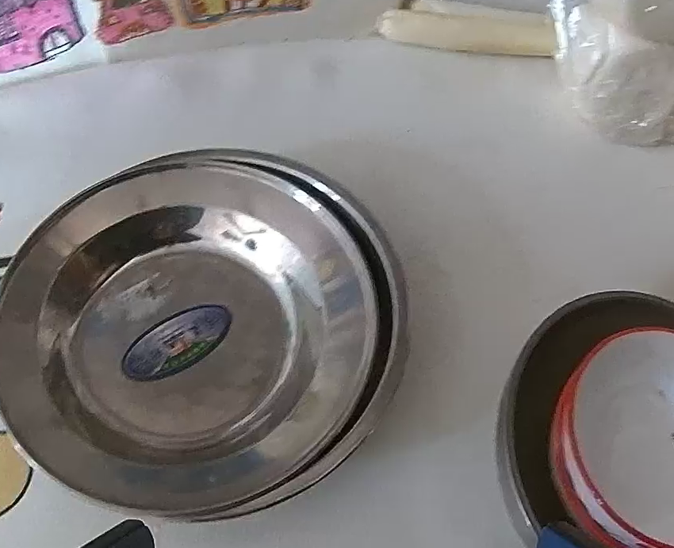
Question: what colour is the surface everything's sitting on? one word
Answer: White

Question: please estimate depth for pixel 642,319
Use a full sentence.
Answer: The distance between the lens and pixel 642,319 is 21.5 cm.

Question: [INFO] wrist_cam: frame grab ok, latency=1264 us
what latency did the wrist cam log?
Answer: The logged latency was 1264 us.

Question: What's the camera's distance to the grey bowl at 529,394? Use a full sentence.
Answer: The depth of the grey bowl at 529,394 is 19.9 cm.

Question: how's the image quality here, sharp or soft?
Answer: A bit soft and grainy

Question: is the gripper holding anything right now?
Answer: No, it doesn't appear to be holding anything.

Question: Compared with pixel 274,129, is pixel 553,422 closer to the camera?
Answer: Yes.

